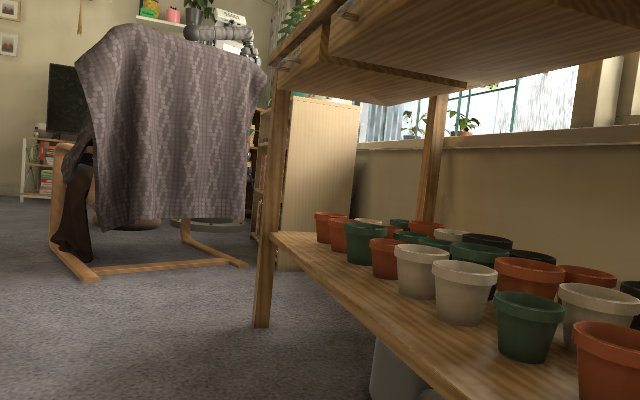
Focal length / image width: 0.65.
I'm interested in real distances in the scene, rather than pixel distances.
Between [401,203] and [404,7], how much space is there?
1.249 m

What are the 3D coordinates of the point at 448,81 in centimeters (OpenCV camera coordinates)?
(27.2, -25.1, 89.7)

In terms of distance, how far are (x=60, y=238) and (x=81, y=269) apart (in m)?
0.440

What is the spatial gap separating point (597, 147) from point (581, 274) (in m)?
0.415

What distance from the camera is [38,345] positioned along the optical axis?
1.013 m

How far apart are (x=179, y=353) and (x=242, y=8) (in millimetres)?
3717

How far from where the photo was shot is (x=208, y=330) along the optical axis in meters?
1.202

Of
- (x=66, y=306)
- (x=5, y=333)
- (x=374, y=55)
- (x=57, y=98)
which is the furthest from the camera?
(x=57, y=98)

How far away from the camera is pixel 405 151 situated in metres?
1.714

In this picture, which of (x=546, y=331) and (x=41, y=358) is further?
(x=41, y=358)

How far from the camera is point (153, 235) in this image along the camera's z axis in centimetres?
249.7

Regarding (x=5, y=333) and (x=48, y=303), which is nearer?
(x=5, y=333)

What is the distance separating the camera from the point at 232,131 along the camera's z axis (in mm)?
1765

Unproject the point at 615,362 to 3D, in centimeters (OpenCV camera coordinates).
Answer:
(25.3, 13.9, 36.3)

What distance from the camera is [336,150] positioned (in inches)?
77.92

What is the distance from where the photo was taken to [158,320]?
1238mm

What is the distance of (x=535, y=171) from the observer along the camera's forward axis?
1086 mm

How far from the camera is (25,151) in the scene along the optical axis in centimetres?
324.8

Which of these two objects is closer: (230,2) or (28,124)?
(28,124)

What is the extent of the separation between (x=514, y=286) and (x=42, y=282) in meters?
1.515

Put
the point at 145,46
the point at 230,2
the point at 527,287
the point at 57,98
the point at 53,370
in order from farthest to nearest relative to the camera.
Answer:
1. the point at 230,2
2. the point at 57,98
3. the point at 145,46
4. the point at 53,370
5. the point at 527,287

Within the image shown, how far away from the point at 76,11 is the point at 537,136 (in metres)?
3.921

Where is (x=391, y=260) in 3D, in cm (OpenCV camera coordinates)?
(13.4, 11.4, 79.6)
